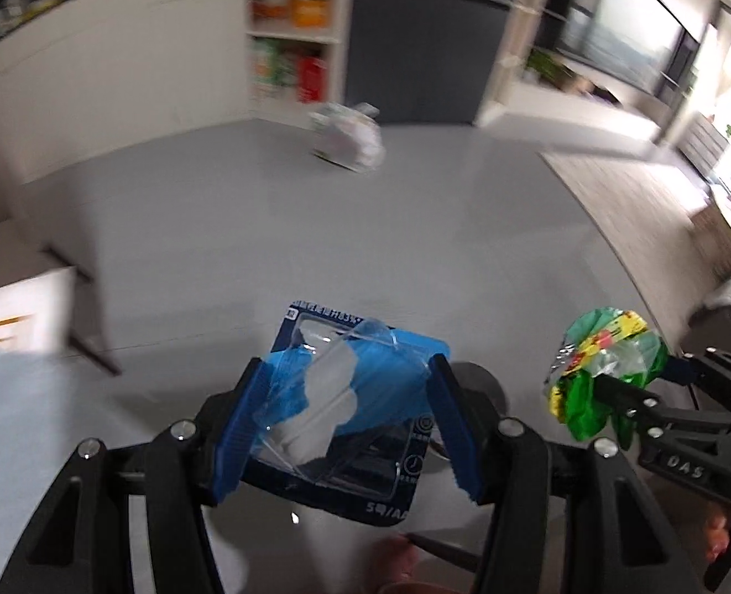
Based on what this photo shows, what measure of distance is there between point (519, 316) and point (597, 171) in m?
1.54

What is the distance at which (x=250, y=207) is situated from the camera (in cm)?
121.3

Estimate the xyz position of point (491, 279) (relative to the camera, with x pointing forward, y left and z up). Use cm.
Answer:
(117.9, -45.7, 6.0)

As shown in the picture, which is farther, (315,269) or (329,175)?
(329,175)

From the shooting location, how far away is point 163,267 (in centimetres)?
102.5

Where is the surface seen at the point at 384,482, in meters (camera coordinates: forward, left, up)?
(0.101, -0.007, -0.062)

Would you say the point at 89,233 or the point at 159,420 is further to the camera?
the point at 89,233

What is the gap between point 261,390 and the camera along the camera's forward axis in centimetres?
10.5

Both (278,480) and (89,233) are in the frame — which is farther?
(89,233)

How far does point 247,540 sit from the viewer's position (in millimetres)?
659

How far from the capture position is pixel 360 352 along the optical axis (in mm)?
124

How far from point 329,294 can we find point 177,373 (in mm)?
526

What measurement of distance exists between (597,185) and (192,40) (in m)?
2.39

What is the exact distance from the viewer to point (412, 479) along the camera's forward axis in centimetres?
10.2

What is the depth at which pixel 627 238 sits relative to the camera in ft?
4.83

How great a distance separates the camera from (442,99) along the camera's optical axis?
1.56 meters

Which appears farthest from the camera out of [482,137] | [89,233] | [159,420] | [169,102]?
[482,137]

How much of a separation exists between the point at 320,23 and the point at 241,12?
374 mm

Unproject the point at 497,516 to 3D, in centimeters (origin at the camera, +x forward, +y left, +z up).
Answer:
(5.3, -2.6, -4.3)

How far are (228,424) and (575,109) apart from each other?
310.5 cm

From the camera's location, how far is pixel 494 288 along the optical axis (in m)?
1.16

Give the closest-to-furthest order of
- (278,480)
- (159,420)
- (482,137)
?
(278,480), (159,420), (482,137)

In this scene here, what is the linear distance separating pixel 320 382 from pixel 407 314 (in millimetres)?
953
